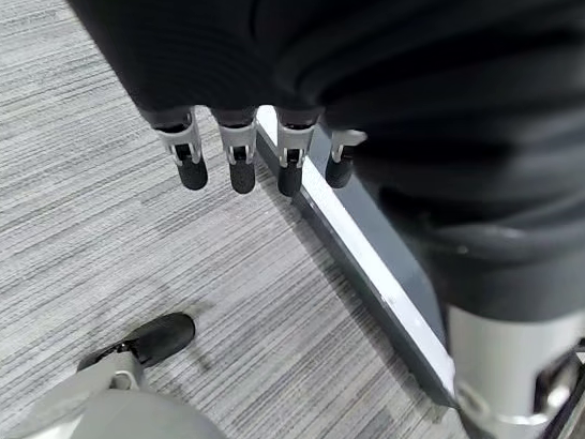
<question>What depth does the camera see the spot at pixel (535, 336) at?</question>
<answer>Maybe 6.2cm.</answer>
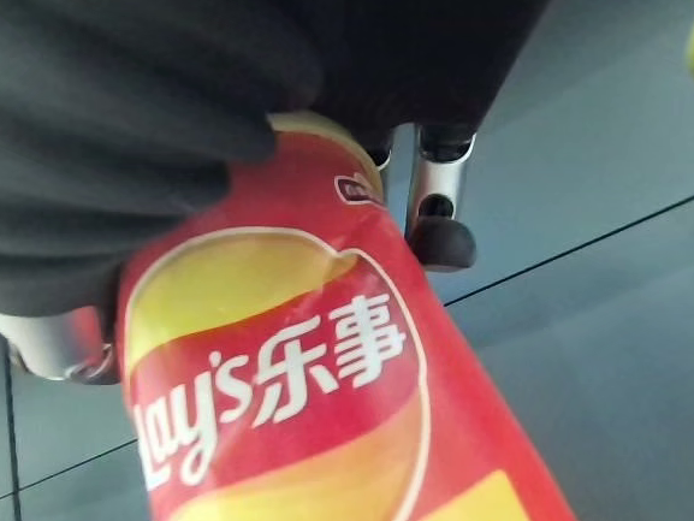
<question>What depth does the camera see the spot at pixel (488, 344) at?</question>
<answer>Maybe 25.9cm.</answer>
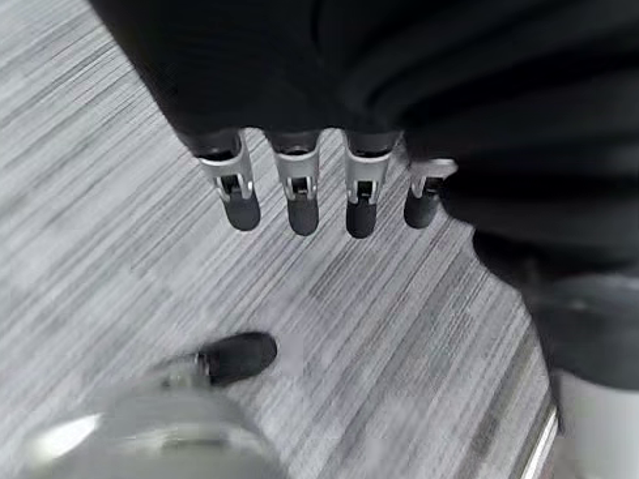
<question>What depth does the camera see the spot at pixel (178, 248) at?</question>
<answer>Maybe 60.9cm.</answer>
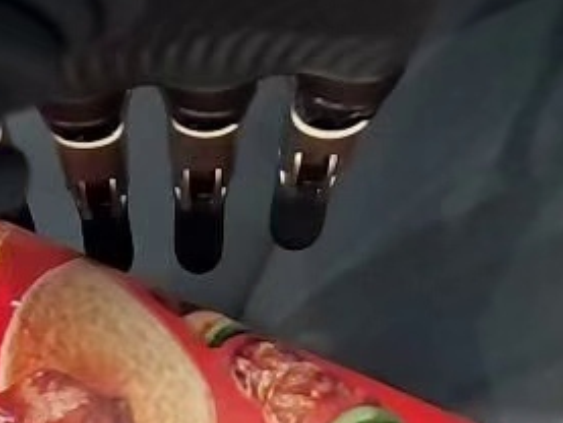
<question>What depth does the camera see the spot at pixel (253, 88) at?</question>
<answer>Maybe 14.0cm.</answer>
